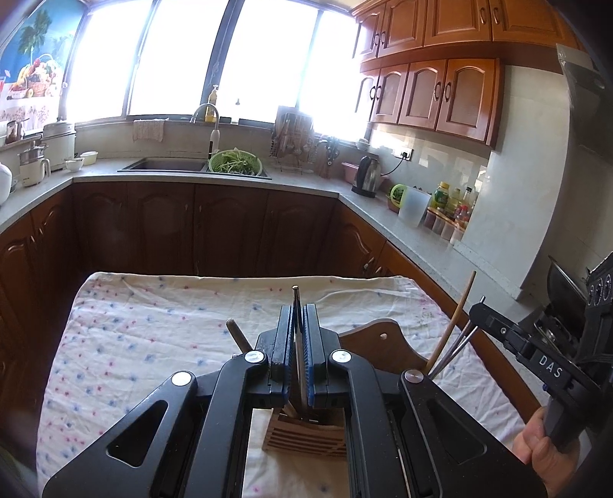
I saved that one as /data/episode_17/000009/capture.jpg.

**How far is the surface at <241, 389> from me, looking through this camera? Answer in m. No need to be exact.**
0.06 meters

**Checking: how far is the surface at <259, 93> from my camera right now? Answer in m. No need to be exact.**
1.43 meters

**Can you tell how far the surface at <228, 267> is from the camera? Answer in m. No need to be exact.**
1.25 meters

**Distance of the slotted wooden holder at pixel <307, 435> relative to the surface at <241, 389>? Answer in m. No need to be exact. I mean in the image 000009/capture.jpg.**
0.15 meters

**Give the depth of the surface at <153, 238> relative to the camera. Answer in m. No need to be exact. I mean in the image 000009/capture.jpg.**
1.04 meters

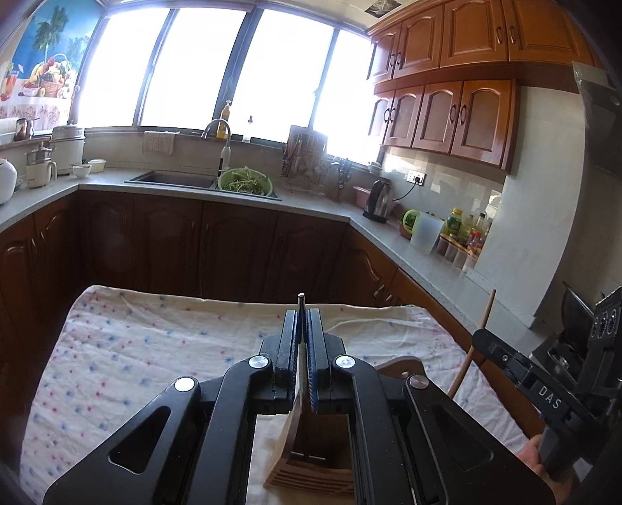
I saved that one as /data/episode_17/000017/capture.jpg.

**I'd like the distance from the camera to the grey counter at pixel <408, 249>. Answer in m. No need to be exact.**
0.93 meters

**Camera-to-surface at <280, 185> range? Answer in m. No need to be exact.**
1.48 meters

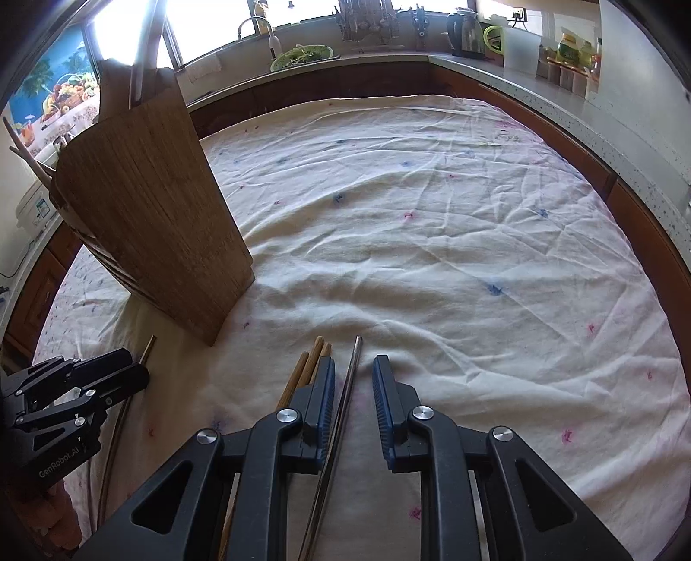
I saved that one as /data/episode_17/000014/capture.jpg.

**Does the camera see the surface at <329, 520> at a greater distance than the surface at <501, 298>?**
nope

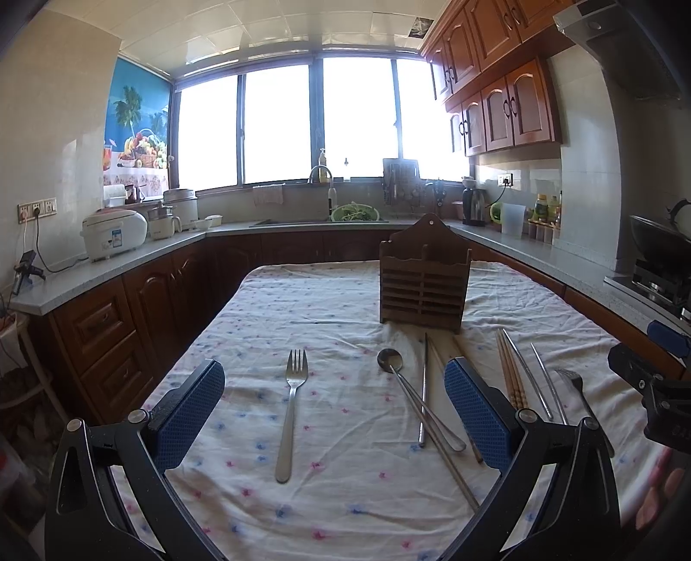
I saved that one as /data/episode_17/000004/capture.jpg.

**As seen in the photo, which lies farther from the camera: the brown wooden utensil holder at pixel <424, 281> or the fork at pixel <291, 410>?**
the brown wooden utensil holder

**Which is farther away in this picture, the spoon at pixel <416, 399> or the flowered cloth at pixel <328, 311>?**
the flowered cloth

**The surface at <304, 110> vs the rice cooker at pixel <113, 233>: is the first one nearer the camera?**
nope

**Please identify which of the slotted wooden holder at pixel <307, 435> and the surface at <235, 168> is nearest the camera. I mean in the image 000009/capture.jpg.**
the slotted wooden holder at pixel <307, 435>

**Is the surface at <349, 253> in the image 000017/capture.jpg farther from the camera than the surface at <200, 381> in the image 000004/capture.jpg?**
yep

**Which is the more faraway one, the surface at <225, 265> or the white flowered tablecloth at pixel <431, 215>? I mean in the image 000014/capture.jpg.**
the white flowered tablecloth at pixel <431, 215>

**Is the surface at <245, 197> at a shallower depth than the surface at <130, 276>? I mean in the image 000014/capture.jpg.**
nope

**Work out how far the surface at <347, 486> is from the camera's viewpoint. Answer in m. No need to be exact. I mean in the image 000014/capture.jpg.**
0.09 meters

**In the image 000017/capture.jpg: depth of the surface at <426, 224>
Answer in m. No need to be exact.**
0.91 meters

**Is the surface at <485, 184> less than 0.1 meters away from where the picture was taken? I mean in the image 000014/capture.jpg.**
nope

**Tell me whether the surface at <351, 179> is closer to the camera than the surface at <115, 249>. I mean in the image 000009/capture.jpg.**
nope

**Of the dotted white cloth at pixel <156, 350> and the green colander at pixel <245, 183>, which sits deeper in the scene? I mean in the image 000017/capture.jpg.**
the green colander

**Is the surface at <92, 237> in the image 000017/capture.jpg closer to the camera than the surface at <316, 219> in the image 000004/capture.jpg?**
yep

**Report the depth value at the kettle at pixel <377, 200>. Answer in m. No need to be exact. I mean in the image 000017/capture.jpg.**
1.24 meters

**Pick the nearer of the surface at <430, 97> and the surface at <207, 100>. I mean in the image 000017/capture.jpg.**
the surface at <430, 97>

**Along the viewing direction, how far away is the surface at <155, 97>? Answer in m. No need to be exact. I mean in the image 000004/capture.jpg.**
1.47 meters

